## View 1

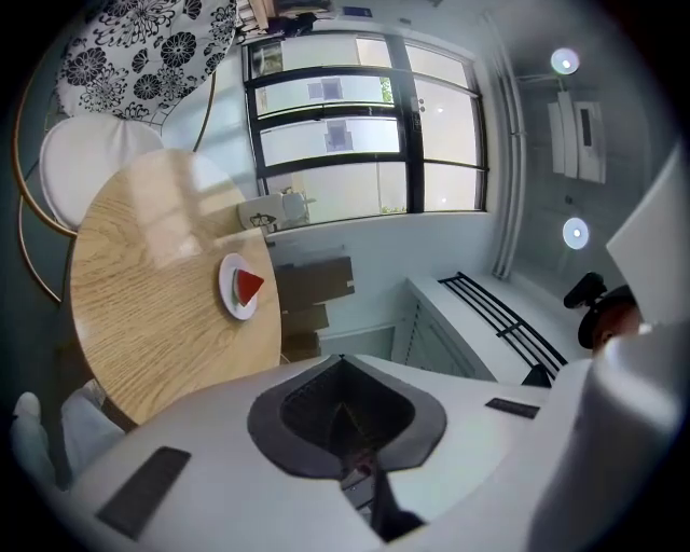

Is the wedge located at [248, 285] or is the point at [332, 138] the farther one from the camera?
the point at [332, 138]
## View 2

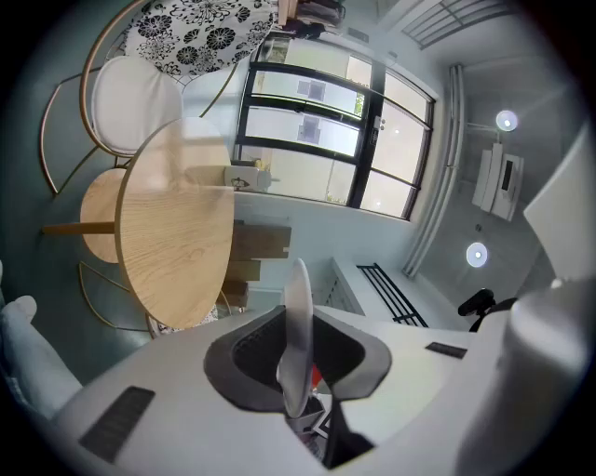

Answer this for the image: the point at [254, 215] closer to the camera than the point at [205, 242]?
no
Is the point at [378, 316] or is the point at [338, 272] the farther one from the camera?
the point at [338, 272]
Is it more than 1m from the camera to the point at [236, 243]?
yes
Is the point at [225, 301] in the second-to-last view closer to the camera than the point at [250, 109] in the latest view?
yes
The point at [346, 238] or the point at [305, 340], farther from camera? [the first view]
the point at [305, 340]
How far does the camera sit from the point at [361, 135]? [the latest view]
2.24m
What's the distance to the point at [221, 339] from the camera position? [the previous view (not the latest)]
0.24m
